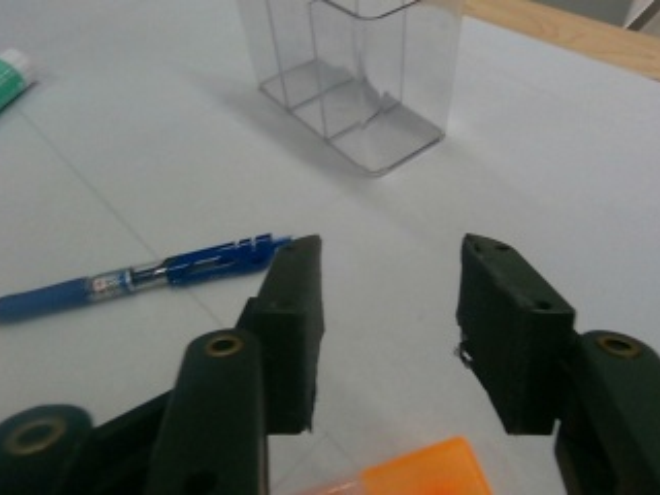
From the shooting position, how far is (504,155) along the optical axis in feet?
0.80

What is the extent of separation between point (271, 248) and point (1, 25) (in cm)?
37.9

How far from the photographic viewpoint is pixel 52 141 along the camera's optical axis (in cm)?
29.1

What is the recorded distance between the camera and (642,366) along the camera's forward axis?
2.45 inches

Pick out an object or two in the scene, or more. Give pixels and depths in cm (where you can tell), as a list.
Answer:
- orange marker [411,471]: 13.5 cm
- clear plastic organiser [359,71]
- blue pen [126,279]: 20.4 cm

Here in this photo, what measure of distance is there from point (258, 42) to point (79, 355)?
196mm

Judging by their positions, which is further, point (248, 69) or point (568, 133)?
point (248, 69)

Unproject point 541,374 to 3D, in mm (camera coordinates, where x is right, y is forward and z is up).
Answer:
(35, 73, -21)

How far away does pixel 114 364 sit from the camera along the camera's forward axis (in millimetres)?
188

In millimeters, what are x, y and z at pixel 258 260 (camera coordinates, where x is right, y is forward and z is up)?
(-33, 208, -6)

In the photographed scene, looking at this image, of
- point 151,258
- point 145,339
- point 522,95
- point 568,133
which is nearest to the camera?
point 145,339

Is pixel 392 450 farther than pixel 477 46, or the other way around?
pixel 477 46

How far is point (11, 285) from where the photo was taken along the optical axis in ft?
0.72

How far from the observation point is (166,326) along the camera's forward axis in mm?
197

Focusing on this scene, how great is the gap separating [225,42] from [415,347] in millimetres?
289

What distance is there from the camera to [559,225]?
0.21 meters

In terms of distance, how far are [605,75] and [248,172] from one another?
0.24 meters

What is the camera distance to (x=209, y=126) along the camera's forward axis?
0.28 m
